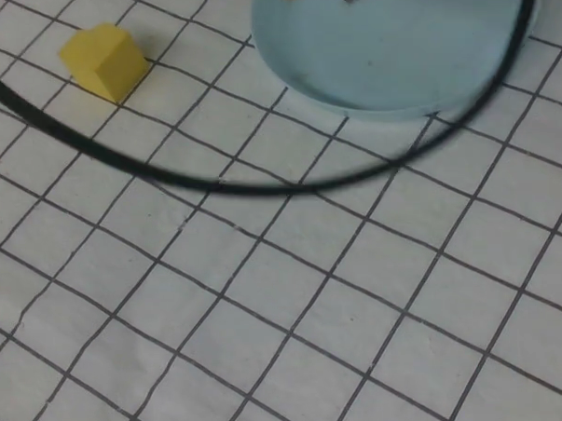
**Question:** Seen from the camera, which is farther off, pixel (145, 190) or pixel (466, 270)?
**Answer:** pixel (145, 190)

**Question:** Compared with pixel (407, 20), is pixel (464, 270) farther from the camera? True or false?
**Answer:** false

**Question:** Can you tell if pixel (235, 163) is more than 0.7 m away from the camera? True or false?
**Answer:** false

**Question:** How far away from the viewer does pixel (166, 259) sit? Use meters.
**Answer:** roughly 0.500 m

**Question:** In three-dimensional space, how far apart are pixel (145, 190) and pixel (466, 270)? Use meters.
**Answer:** roughly 0.204 m

